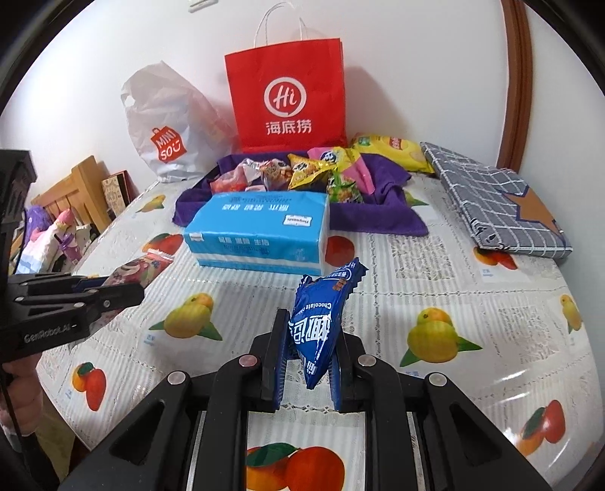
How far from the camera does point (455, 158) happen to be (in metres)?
0.431

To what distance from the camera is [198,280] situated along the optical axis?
0.253 meters

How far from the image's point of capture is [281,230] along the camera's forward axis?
217mm

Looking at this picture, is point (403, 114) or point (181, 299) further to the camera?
point (403, 114)

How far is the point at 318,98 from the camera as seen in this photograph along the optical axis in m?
0.357

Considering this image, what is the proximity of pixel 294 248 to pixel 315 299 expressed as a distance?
0.419 feet

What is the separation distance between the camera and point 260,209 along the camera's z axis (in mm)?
240

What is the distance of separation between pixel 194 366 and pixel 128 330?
0.348 ft

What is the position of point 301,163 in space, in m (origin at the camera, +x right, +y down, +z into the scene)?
(-0.009, -0.133, 0.312)

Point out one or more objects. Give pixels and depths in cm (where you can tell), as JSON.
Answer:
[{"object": "blue chocolate snack packet", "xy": [321, 320], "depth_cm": 8.6}, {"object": "wooden chair", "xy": [75, 189]}]

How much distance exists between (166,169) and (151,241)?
0.255 metres

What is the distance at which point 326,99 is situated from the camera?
0.356 meters

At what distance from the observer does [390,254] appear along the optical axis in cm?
26.2

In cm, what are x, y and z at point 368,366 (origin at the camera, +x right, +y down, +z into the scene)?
(2.2, 3.9, 7.5)

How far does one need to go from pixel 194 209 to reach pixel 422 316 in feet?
1.083

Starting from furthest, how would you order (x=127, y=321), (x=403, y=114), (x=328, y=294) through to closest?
(x=403, y=114) > (x=127, y=321) > (x=328, y=294)

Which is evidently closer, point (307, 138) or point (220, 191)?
point (220, 191)

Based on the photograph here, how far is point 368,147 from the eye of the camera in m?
0.426
